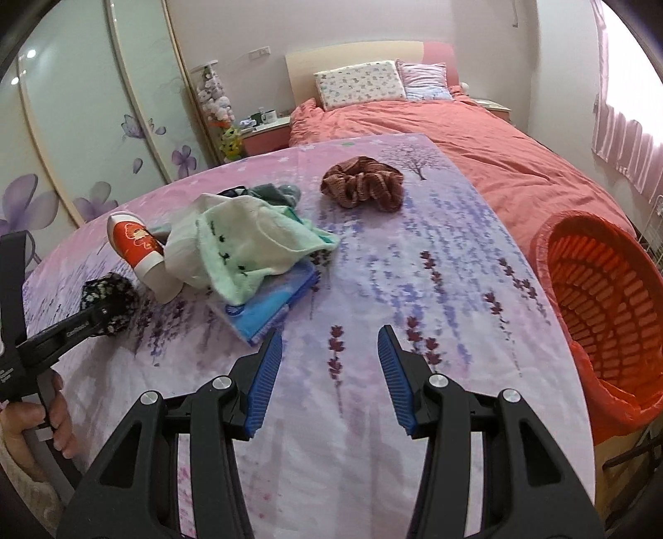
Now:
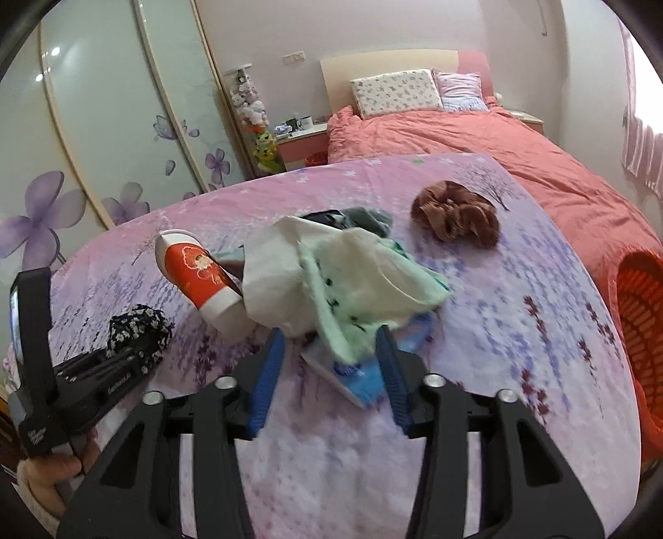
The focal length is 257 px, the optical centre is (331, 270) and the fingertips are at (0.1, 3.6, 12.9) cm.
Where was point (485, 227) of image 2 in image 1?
[383, 191]
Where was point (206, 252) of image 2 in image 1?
[144, 227]
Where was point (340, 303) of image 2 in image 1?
[230, 255]
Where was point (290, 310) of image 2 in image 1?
[196, 264]
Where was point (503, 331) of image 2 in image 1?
[391, 282]
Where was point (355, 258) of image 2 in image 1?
[241, 219]
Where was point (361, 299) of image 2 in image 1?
[245, 251]
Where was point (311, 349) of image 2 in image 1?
[212, 296]
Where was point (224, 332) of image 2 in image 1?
[156, 291]
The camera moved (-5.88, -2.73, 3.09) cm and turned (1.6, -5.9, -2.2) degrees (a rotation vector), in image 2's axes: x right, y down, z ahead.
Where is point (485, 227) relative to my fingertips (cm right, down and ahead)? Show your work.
Same point in image 1: (383, 191)
Lens distortion: too large to triangulate
Depth by eye: about 18.9 cm
Right of the camera: about 13.2 cm
Down from the camera: about -3.7 cm
From the fingertips = (right, down, depth) - fingertips = (13.2, -3.7, 18.9) - (0.1, 3.6, 12.9) = (13.1, -7.3, 6.0) cm
Between the fingers? no
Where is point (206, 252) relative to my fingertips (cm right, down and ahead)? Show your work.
Same point in image 1: (144, 227)
Lens distortion: too large to triangulate
Depth by eye: about 17.3 cm
Right of the camera: about -9.3 cm
Down from the camera: about -1.4 cm
From the fingertips = (right, down, depth) - fingertips = (-9.3, -1.4, 17.3) - (0.1, 3.6, 12.9) = (-9.4, -5.0, 4.4) cm
Between the fingers? no
